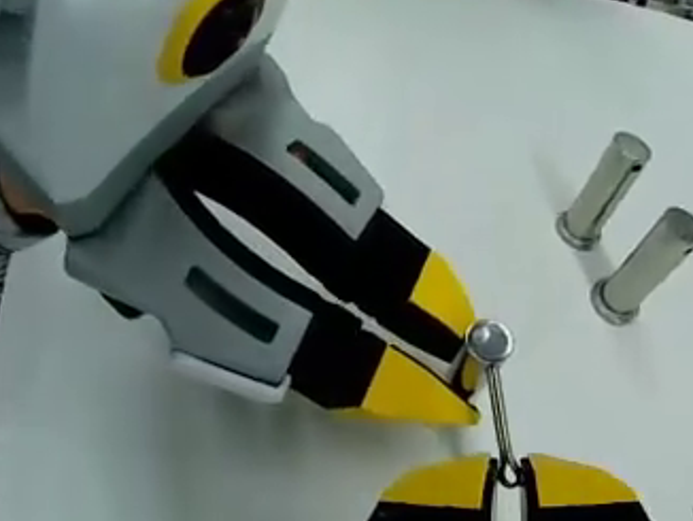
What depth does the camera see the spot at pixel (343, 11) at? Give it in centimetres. 34.0 centimetres
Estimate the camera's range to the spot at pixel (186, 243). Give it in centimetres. 10.6 centimetres
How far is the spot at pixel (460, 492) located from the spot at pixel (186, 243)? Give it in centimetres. 8.5 centimetres
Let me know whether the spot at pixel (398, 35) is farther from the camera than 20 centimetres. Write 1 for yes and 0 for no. 1
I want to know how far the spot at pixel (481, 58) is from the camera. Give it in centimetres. 30.4 centimetres
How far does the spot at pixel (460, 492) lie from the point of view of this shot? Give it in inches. 3.4 inches
